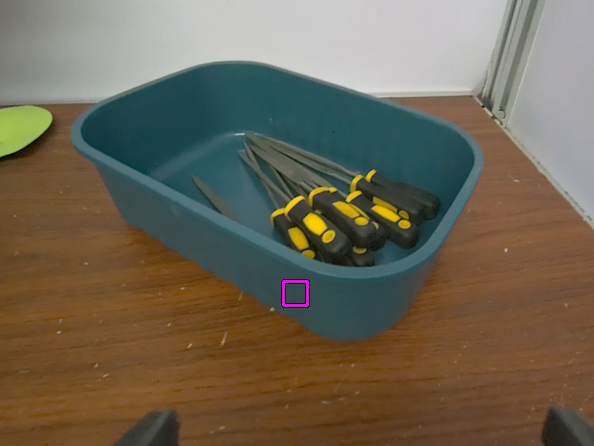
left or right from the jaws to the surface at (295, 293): left
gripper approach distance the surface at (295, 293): 10.9 cm
